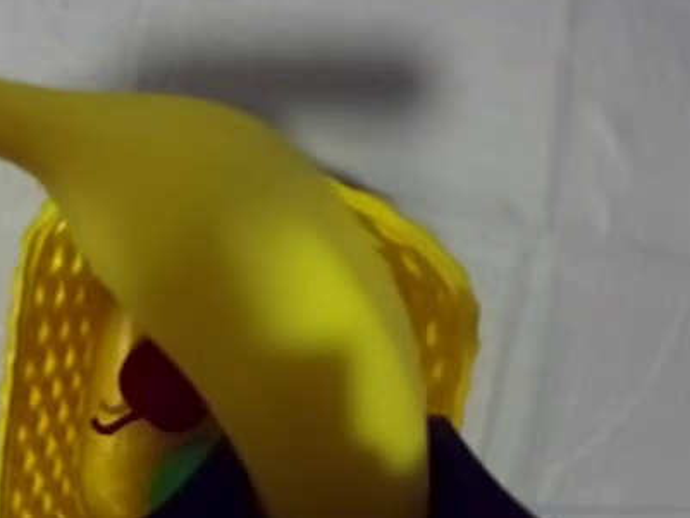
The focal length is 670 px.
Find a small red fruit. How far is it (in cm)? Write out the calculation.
Pixel: (164, 393)
Opposite edges: (119, 383), (200, 419)
Size in pixels = √((200 - 119)² + (419 - 383)²) = 89 px
Actual size ≈ 4.1 cm
Distance = focal length · actual size / size in pixels = 670 · 4.1 / 89 = 30.9 cm
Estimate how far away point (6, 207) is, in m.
0.302
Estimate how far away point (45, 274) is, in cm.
22.3
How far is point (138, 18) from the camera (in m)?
0.311
